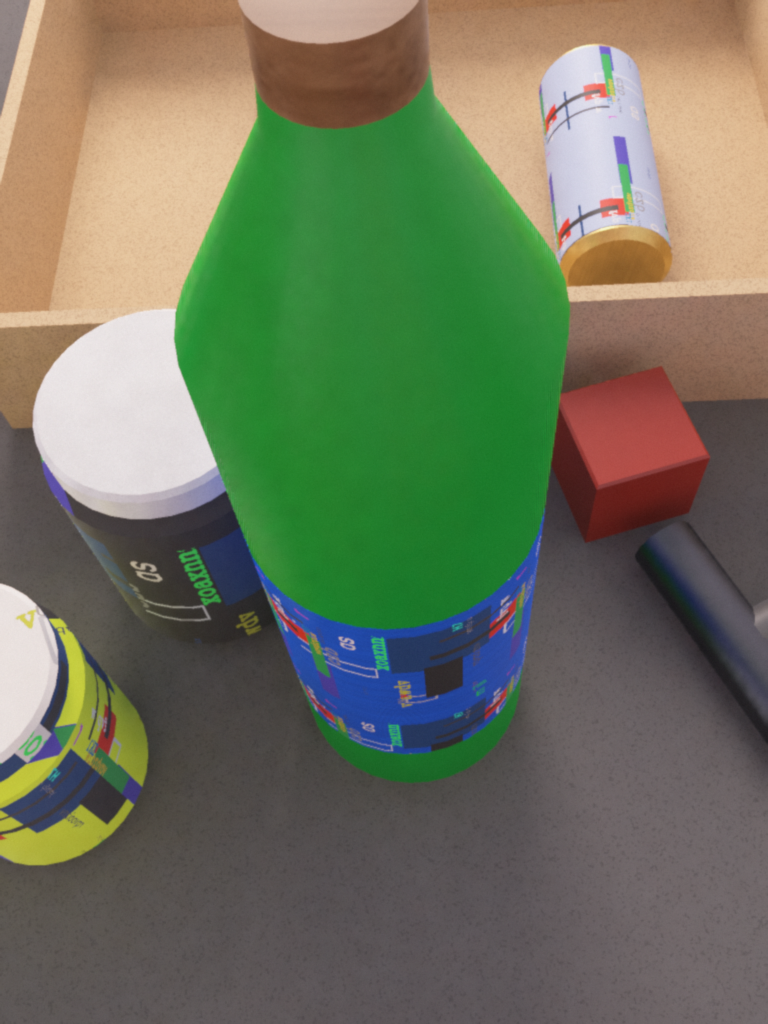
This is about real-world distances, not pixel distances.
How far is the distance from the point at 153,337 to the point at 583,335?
0.184 m

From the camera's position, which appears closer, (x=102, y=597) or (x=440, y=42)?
(x=102, y=597)

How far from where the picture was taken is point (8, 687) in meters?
0.330

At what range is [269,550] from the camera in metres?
0.263

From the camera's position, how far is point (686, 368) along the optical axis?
0.471 metres

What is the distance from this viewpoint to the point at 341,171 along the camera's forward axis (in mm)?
178

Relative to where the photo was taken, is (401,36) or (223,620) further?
(223,620)

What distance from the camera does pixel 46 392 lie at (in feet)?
1.204

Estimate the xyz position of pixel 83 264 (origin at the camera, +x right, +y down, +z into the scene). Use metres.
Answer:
(-0.160, -0.131, 0.557)

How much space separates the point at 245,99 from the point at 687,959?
19.79 inches

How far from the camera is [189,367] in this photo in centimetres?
22.3

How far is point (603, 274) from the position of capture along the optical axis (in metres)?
0.496

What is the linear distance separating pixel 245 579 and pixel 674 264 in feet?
0.922

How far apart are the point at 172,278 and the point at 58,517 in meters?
0.145

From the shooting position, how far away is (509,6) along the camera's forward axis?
0.636 m

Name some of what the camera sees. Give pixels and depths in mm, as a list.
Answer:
- cube (626, 454): 424 mm
- can (602, 171): 492 mm

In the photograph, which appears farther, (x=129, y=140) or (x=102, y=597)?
(x=129, y=140)

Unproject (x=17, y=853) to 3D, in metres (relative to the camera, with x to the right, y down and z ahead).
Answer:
(-0.134, 0.125, 0.383)
